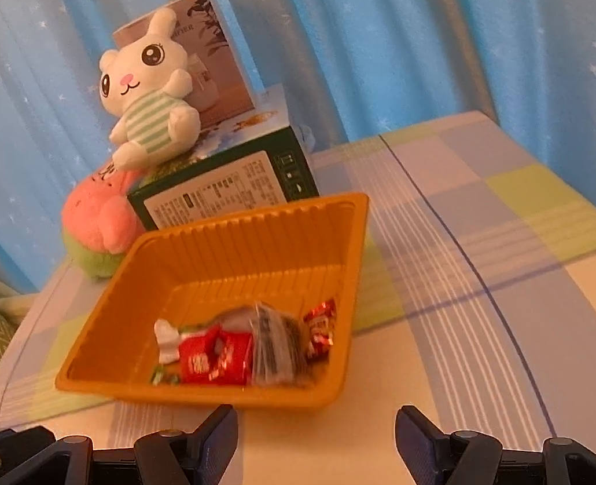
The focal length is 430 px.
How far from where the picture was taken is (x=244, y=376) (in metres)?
0.322

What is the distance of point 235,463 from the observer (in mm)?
291

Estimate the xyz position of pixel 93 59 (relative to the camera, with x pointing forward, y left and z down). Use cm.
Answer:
(77.7, 42.4, -39.5)

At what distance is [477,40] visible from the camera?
1.898ft

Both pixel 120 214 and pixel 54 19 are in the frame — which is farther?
pixel 54 19

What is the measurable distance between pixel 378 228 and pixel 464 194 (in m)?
0.108

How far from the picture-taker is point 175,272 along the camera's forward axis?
486 mm

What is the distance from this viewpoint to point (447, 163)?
533 millimetres

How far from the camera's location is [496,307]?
32.2cm

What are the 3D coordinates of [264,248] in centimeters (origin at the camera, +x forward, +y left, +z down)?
(44.0, 3.4, 0.6)

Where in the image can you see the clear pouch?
(278, 342)

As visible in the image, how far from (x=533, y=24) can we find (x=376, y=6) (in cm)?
27.1

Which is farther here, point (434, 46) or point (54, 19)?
point (54, 19)

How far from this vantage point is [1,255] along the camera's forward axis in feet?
4.055

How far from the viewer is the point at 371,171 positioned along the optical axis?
1.912ft

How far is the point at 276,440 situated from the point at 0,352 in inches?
46.36

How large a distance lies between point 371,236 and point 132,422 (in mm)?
307

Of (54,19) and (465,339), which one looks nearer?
(465,339)
